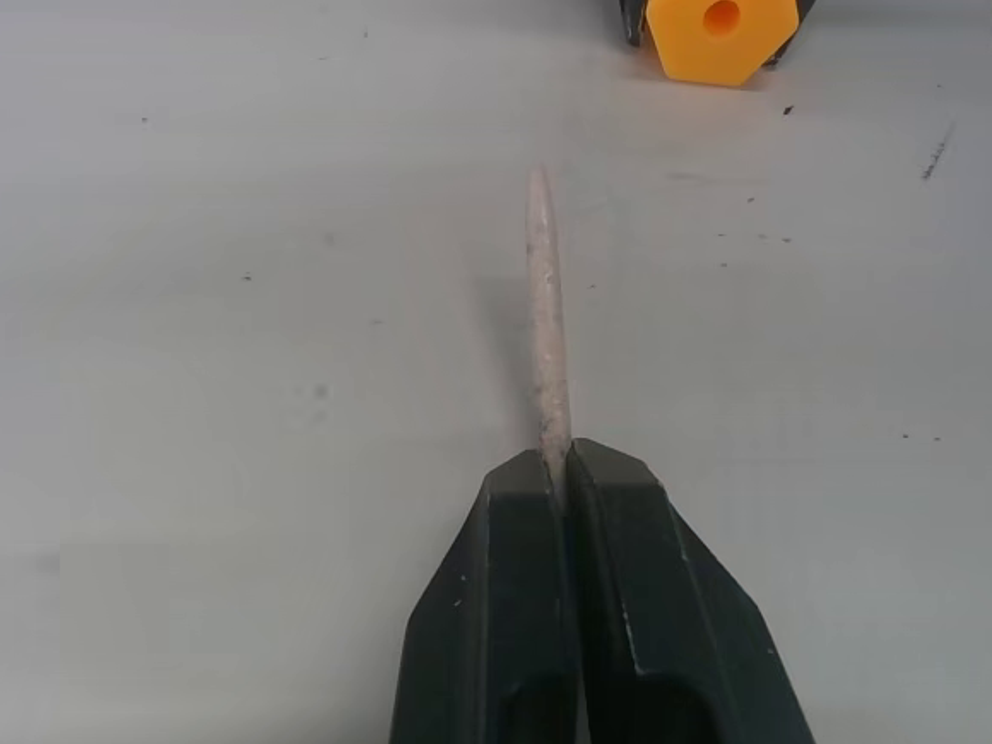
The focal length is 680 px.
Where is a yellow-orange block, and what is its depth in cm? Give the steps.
Location: (712, 40)
Endpoints: (654, 41), (784, 41)
Size in the image = 784 - 654 = 130 px
Real size: about 2.8 cm
Distance = focal length * real size / size in the image = 680 * 2.8 / 130 = 14.6 cm
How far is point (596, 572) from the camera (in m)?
0.067
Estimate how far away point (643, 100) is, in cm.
16.0
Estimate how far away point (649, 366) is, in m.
0.116
